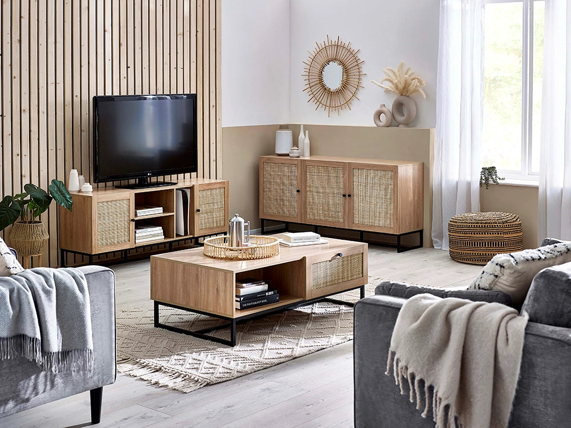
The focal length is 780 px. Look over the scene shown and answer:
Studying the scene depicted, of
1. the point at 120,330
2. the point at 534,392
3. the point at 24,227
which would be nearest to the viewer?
the point at 534,392

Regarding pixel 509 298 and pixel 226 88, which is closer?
pixel 509 298

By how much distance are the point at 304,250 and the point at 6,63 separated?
2.72 m

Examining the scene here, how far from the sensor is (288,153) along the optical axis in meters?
7.80

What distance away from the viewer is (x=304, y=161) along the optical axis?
7.40 m

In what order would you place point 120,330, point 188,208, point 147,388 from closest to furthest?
point 147,388
point 120,330
point 188,208

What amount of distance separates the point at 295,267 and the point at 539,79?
3.33 meters

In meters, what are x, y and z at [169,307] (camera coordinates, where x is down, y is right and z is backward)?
(0.57, -0.71, -4.77)

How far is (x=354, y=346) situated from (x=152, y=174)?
4.05 metres

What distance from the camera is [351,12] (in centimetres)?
762

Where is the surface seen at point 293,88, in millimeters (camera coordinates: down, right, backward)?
(-1323, 81, -8188)

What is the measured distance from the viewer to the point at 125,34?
253 inches

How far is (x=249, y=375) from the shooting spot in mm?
3703

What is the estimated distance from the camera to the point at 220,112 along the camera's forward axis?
290 inches

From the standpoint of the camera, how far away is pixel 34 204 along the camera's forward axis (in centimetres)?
545

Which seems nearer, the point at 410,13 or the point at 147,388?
the point at 147,388

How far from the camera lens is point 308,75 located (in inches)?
315

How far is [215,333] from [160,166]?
2.55 metres

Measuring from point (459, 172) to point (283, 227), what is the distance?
2068 millimetres

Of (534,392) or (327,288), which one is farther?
(327,288)

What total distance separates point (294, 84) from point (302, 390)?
514 cm

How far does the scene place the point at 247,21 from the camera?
7609 mm

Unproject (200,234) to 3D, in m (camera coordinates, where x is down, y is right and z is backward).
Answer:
(0.18, -0.74, -6.76)
